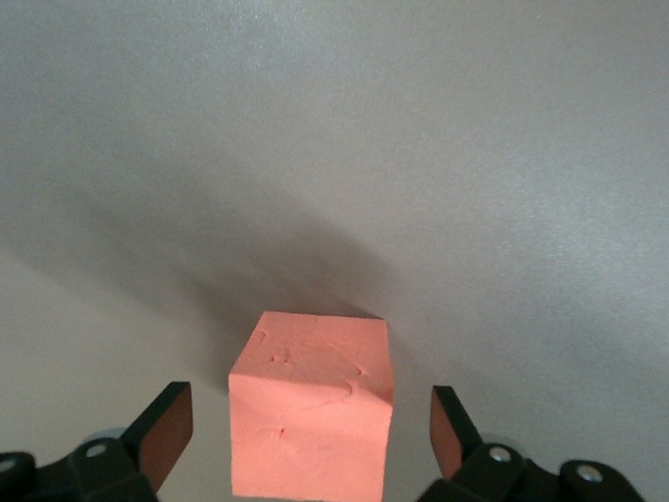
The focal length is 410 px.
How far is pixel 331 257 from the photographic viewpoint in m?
0.20

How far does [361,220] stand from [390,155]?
32mm

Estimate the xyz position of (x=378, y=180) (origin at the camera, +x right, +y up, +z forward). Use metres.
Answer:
(0.019, 0.034, 0.185)

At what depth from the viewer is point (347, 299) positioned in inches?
7.95

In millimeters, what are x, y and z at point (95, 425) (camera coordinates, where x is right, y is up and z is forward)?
(-142, -99, 235)

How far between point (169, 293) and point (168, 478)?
12.0 centimetres

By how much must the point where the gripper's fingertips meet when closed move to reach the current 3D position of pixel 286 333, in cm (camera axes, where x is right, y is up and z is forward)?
(-1.2, 2.8, 1.6)

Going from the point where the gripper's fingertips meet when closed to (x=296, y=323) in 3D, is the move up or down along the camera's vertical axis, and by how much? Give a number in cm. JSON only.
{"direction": "up", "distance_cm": 3.0}

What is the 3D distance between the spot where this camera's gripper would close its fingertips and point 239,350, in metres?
0.07

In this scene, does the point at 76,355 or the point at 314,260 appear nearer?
the point at 314,260

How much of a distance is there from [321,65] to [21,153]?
151 millimetres

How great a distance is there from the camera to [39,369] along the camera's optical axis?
0.747 ft

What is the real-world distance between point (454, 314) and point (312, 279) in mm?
72

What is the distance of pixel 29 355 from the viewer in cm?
22.6

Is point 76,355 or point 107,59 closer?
point 107,59

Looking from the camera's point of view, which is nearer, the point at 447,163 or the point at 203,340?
the point at 447,163

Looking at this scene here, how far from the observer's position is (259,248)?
0.20 m

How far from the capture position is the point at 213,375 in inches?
8.66

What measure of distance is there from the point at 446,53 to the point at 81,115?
168mm

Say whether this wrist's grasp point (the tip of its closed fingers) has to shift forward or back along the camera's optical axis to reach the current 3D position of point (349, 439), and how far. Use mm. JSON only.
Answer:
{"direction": "back", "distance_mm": 20}

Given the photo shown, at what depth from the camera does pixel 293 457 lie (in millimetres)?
148

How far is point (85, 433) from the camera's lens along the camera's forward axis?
23.7 centimetres

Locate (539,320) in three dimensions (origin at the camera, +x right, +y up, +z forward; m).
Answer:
(0.099, -0.032, 0.197)

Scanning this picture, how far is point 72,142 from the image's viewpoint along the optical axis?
0.628 ft

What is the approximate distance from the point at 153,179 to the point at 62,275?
7.5 centimetres
